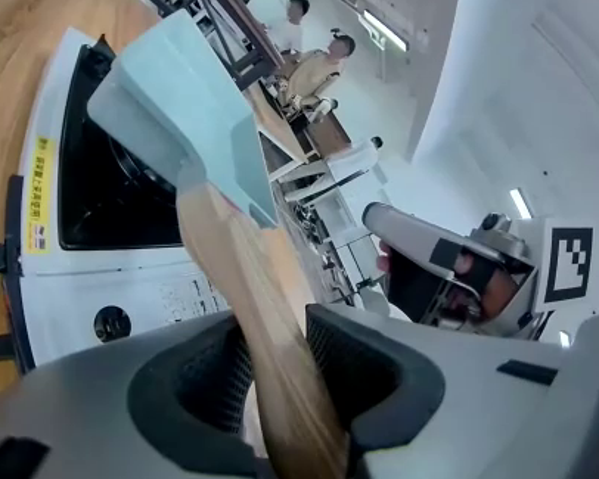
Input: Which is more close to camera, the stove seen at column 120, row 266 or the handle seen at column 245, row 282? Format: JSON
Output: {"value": "handle"}
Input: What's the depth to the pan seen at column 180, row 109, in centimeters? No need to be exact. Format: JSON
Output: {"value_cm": 15}
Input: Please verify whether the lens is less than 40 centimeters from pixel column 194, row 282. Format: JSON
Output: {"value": true}
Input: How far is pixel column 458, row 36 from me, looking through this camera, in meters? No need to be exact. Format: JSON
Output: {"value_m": 0.99}
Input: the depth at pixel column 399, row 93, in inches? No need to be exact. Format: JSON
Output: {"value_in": 148}
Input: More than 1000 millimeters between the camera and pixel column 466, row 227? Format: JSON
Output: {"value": true}
